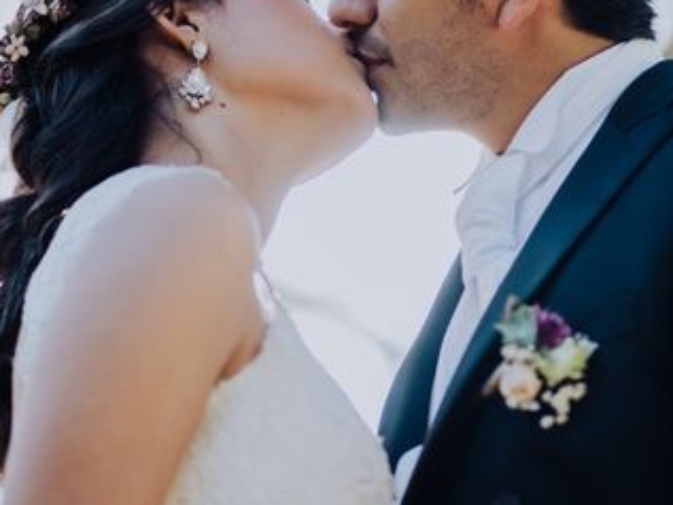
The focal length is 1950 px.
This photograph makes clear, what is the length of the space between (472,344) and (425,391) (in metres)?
0.49

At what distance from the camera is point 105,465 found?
2.90 meters

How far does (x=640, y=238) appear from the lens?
309 centimetres

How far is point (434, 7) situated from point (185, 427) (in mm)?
1193

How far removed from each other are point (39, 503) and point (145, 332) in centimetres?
30

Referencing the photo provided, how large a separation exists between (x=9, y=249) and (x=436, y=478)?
3.35 feet

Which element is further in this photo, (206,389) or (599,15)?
(599,15)

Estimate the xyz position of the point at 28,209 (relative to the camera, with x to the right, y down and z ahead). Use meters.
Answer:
(-0.57, -0.08, 3.63)

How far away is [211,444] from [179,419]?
0.20 m

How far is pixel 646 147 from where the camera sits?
10.7ft

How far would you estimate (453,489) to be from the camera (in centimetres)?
309

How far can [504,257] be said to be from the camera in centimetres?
349

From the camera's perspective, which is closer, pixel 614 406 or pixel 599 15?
pixel 614 406

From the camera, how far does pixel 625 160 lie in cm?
329

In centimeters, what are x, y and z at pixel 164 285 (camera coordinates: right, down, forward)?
(-26, 5, 299)

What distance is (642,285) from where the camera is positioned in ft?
9.92

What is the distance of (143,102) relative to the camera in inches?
143

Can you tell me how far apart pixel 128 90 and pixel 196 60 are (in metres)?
0.14

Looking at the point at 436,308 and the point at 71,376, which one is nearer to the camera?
the point at 71,376

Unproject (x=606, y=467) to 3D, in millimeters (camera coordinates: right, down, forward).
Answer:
(407, 325, 2946)

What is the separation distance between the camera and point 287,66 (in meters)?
3.70
